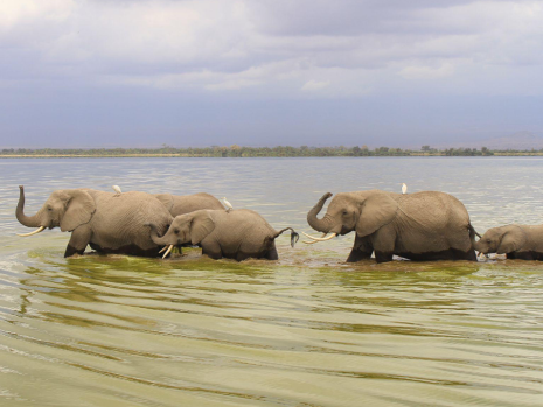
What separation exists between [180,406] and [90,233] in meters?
10.4

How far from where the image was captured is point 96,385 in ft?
22.7

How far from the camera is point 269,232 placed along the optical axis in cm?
1557

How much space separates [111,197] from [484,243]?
29.1 ft

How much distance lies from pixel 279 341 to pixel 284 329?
0.60 m

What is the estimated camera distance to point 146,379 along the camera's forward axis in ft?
23.2

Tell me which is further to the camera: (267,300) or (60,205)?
(60,205)

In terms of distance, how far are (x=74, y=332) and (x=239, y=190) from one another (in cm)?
3611

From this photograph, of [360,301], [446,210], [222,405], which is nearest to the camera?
[222,405]

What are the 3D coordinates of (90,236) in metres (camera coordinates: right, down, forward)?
(-4.30, 0.78, 16.14)

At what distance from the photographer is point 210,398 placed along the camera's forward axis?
6.58 meters

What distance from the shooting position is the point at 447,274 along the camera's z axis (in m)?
13.9

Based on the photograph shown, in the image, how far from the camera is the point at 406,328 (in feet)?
30.0

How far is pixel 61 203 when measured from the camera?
16.4 meters

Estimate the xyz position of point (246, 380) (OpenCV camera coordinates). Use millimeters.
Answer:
(-254, 1835, 7046)

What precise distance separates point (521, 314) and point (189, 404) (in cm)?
564

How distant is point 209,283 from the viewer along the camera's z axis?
41.5 feet

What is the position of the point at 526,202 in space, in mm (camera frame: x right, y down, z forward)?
(12927, -55, 35085)

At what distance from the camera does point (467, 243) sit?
15488 millimetres

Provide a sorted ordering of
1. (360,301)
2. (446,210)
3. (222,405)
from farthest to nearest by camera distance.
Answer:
(446,210) > (360,301) > (222,405)

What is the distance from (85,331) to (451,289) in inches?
255

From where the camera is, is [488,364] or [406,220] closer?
[488,364]
